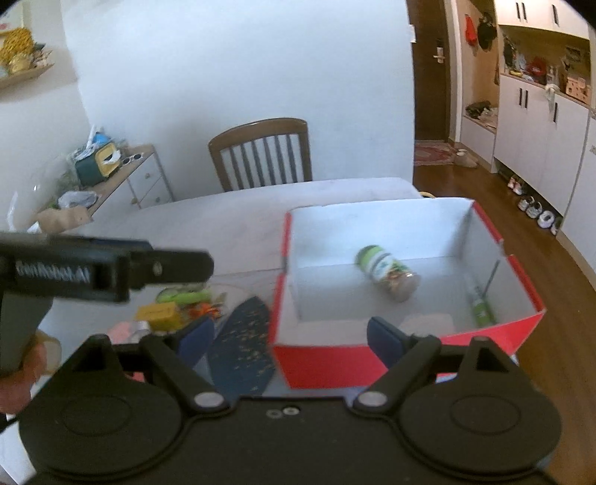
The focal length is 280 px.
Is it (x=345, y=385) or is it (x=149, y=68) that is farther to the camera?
(x=149, y=68)

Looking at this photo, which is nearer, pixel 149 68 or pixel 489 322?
pixel 489 322

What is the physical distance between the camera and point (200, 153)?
1.25 m

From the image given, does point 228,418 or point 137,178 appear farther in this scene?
point 137,178

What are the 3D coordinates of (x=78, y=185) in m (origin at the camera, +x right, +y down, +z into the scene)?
(-0.936, -0.306, 0.918)

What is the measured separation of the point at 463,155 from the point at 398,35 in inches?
69.32

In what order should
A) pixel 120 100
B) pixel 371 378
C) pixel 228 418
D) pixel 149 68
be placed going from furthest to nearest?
1. pixel 120 100
2. pixel 149 68
3. pixel 371 378
4. pixel 228 418

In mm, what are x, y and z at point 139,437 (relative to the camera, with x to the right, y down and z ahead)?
(-30, 36, 39)

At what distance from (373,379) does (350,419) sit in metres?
0.25

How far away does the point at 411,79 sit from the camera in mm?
997

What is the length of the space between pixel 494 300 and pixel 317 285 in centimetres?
25.9

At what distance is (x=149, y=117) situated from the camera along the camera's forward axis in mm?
1100

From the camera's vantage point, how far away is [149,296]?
45.4 cm

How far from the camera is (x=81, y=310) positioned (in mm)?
446

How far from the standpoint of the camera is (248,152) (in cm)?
124.3

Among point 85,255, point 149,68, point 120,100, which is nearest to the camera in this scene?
point 85,255

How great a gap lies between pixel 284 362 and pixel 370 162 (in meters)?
1.25

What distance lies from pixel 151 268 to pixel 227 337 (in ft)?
0.87

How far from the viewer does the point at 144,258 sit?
4.76 inches

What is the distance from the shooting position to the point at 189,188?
1.37 metres

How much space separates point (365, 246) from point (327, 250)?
0.190 ft

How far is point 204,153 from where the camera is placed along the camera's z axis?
4.106 feet

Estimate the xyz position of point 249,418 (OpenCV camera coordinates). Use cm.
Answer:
(-0.9, 3.5, 5.1)
